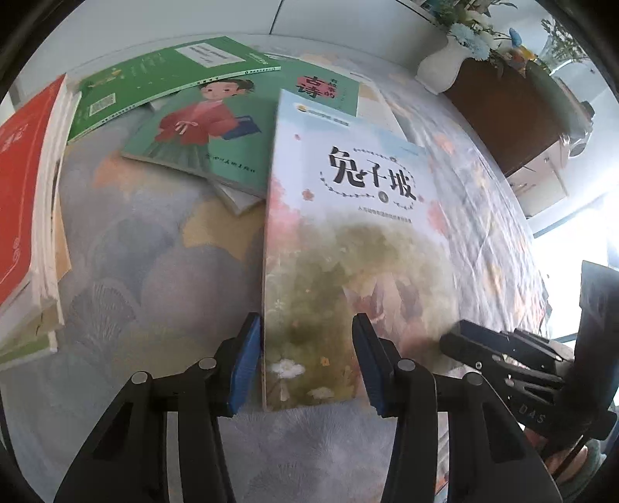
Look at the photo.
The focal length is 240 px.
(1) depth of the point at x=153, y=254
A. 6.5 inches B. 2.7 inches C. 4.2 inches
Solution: C
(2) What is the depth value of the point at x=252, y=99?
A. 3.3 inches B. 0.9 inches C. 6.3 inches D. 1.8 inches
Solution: C
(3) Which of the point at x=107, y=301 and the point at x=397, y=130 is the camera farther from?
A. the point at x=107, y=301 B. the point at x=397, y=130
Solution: B
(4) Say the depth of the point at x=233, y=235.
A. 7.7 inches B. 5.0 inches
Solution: B
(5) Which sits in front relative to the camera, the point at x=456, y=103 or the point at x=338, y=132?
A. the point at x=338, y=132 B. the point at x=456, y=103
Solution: A
